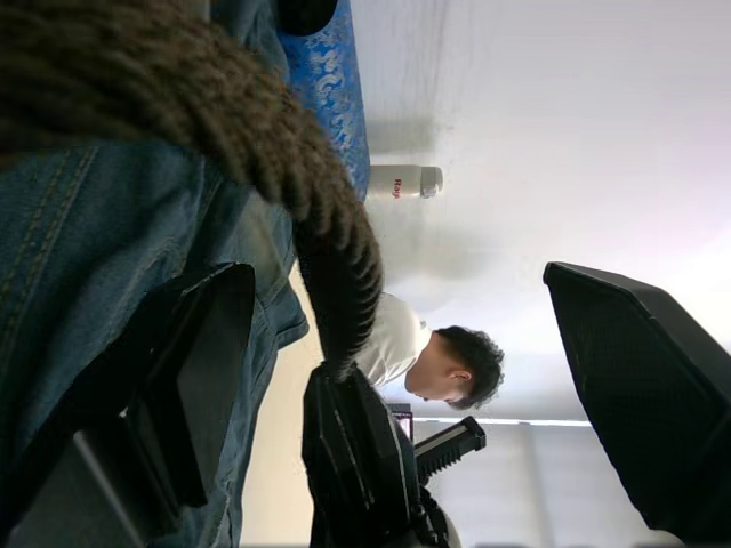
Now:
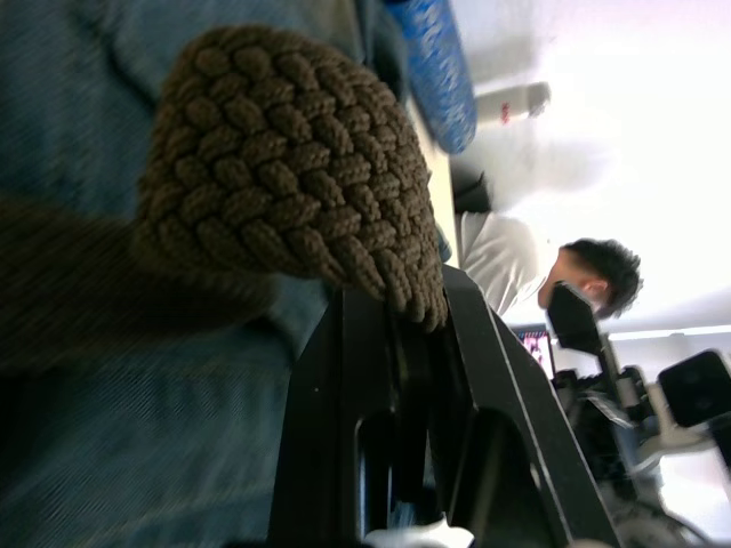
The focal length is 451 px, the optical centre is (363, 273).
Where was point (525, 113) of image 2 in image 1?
[417, 193]
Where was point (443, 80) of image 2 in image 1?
[336, 136]
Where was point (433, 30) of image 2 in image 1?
[330, 78]
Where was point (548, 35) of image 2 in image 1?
[447, 124]
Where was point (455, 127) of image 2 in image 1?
hidden
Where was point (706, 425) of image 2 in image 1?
out of view
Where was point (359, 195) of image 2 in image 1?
moved
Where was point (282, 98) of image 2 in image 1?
moved
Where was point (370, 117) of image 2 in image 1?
moved
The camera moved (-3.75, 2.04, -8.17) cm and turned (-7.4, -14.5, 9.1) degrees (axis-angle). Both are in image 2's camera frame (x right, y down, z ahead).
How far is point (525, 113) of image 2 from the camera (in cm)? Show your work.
Same point in image 1: (417, 193)
Lens distortion: small
Without the rotation = (417, 193) rotated by (7.4, 14.5, -9.1) degrees = (523, 106)
Parallax in y = 106 - 113 = -7 px, too small to triangulate
Estimated depth ≈ 83.7 cm
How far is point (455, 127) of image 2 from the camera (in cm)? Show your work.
Same point in image 1: hidden, so can't triangulate
Estimated depth ≈ 71.4 cm
